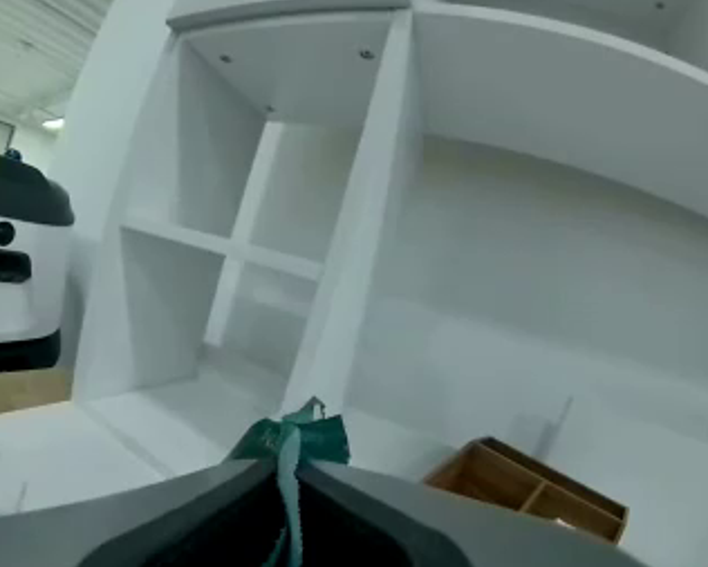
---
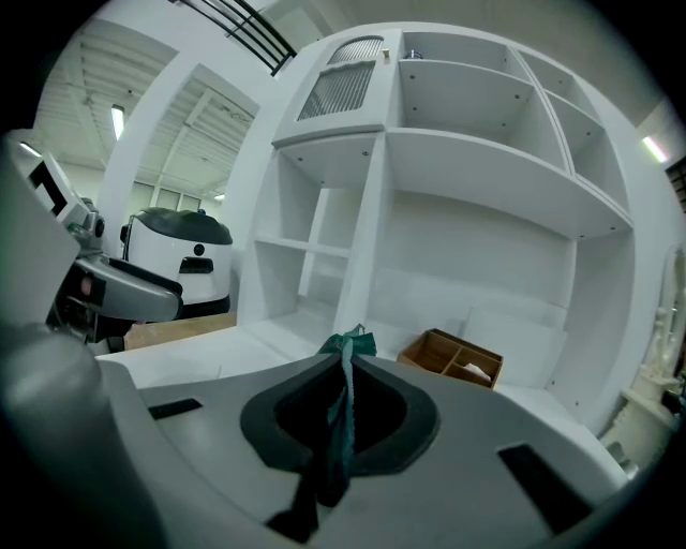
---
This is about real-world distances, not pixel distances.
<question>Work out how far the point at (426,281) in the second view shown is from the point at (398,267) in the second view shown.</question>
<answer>Around 9.8 cm</answer>
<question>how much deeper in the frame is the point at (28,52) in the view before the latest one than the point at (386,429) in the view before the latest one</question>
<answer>Around 142.3 cm</answer>
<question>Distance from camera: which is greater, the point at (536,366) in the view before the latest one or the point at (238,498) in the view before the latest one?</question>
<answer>The point at (536,366) in the view before the latest one</answer>
